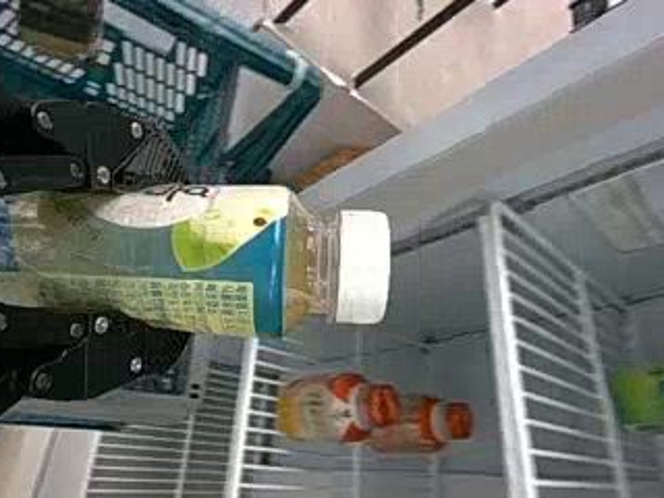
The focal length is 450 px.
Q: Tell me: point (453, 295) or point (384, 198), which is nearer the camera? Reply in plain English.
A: Looks like point (384, 198).
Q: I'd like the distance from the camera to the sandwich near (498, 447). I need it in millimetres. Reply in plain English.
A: No sandwich in view, so I can't say.
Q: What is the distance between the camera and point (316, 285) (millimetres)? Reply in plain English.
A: Around 153 millimeters.
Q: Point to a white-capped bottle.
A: (235, 250)
